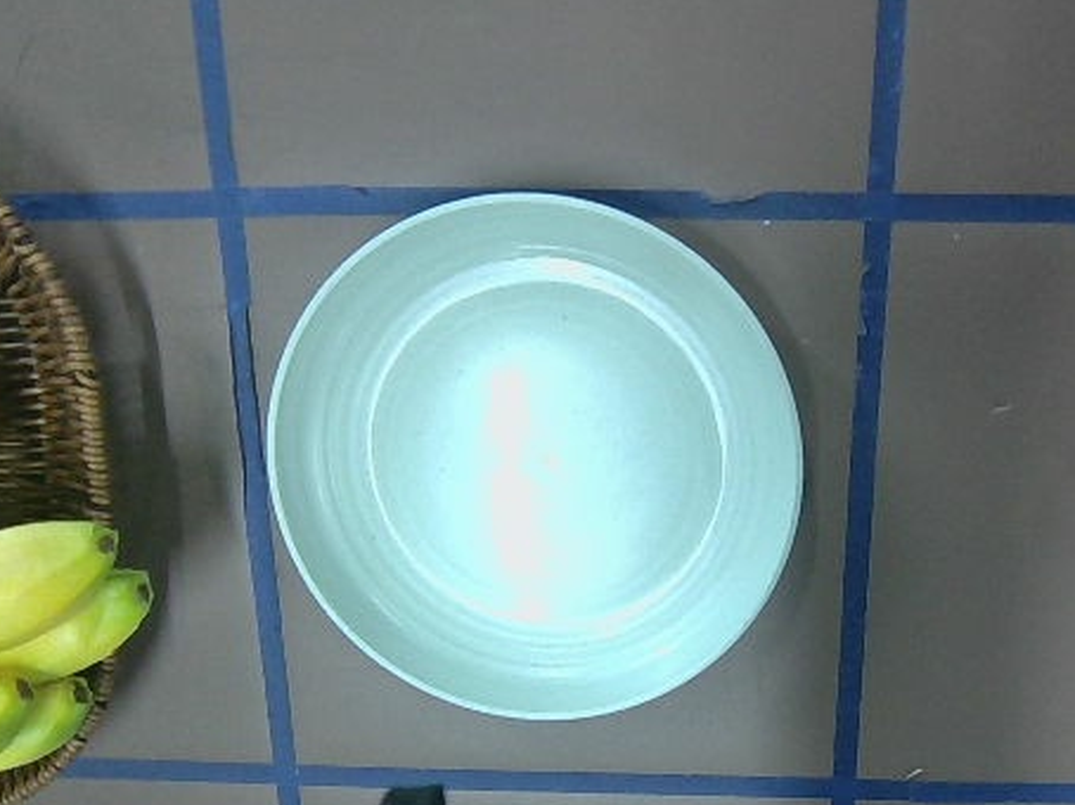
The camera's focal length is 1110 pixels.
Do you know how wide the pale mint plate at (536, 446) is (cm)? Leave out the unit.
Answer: 19.6
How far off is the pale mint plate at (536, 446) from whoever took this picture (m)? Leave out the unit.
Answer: 0.422
